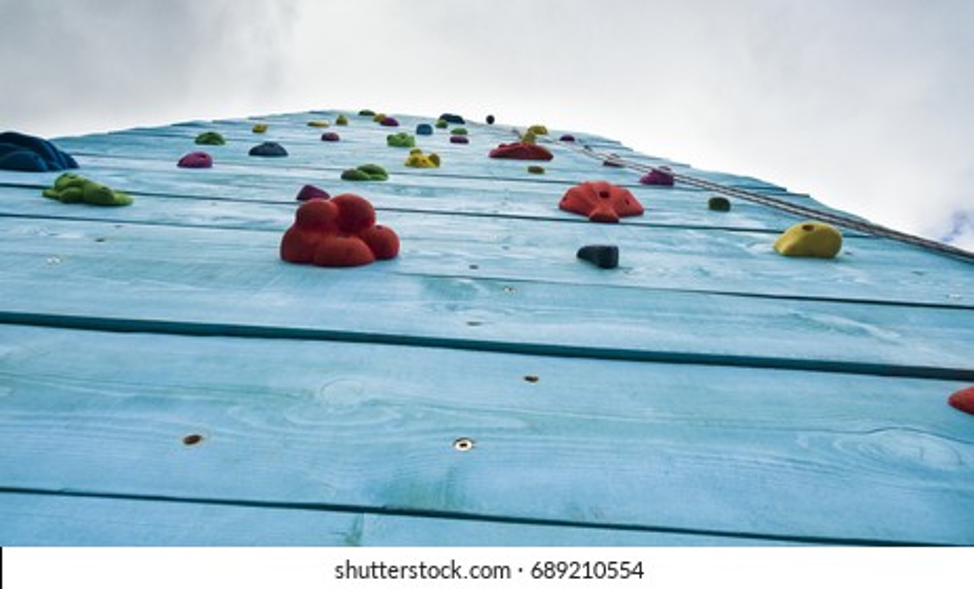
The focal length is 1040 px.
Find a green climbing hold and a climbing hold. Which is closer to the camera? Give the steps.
Green climbing hold: pixel (85, 192), depth ≈ 194.2 cm
Climbing hold: pixel (337, 234), depth ≈ 161.8 cm
Comparison: 161.8 < 194.2
Closer: climbing hold
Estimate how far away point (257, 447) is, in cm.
107.7
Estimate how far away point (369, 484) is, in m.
1.034
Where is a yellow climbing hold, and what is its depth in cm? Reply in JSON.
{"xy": [810, 240], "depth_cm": 182.3}
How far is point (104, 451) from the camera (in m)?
1.064
